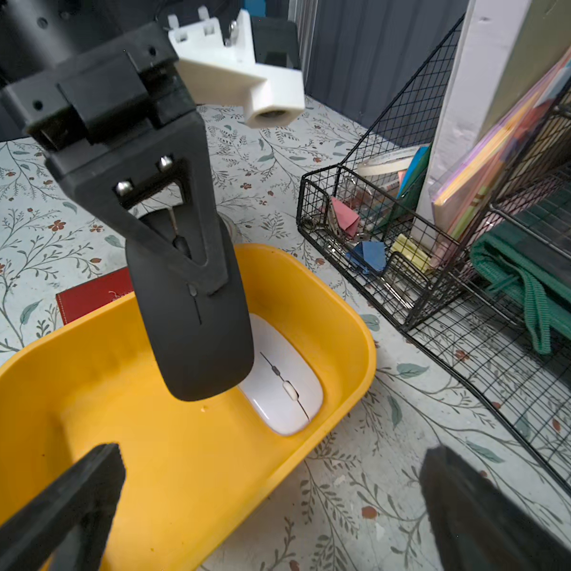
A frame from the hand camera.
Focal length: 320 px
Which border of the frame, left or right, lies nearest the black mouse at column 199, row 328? left
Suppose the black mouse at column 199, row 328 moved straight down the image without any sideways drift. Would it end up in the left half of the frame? yes
